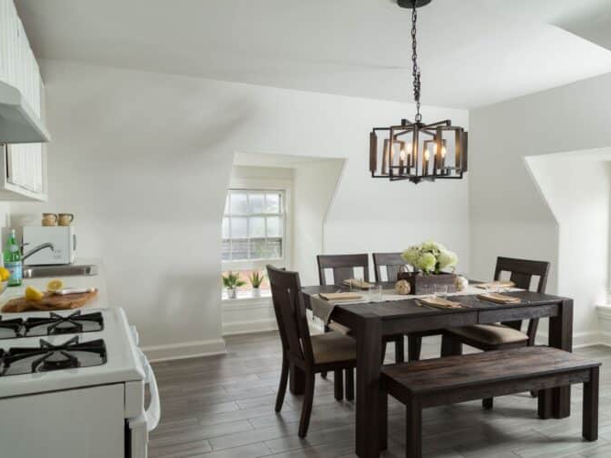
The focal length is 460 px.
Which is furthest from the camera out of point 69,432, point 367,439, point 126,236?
point 126,236

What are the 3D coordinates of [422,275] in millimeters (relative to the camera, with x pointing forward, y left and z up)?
(3175, -811, -320)

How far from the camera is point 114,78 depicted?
3.69 meters

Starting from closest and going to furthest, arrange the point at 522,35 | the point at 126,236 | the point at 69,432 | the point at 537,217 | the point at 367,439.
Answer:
the point at 69,432
the point at 367,439
the point at 522,35
the point at 126,236
the point at 537,217

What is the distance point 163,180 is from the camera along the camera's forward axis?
3.94 m

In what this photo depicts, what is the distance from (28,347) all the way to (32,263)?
204cm

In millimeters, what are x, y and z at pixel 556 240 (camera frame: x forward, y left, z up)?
(4503, -2447, -111)

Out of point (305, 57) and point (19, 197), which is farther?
point (305, 57)

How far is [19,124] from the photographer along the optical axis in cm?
143

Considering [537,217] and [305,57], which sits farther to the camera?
[537,217]

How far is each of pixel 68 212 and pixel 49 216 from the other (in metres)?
0.42

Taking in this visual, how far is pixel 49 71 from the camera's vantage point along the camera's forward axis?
11.4ft

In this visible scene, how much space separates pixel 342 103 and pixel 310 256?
5.45ft

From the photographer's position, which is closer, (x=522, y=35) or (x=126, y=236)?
(x=522, y=35)

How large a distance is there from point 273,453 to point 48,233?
2.12 metres

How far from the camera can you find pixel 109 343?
4.71ft

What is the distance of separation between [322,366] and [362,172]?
8.28ft

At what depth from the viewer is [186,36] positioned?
9.90ft

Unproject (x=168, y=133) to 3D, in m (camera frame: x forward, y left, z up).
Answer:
(3.89, 1.18, 0.82)

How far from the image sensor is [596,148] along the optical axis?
3.89 metres

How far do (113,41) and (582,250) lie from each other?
463 cm

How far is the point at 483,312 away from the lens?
9.10ft

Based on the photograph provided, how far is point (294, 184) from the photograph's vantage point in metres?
5.37
